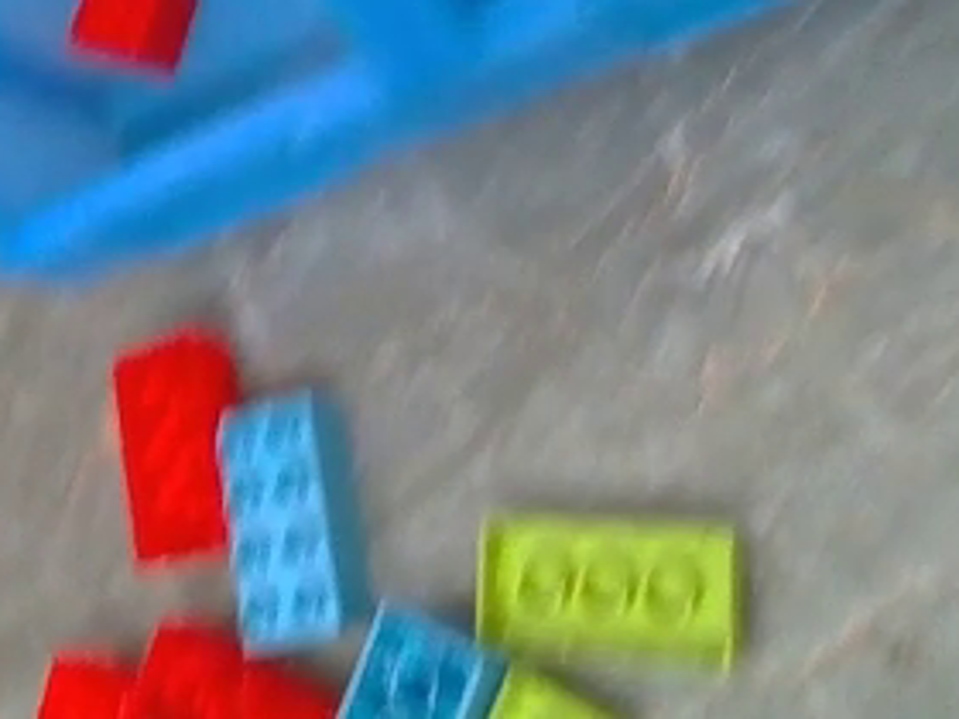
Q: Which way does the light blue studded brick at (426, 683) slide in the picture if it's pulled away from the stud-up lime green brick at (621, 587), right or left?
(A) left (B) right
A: A
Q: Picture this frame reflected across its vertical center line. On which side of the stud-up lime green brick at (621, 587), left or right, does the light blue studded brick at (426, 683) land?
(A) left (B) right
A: B
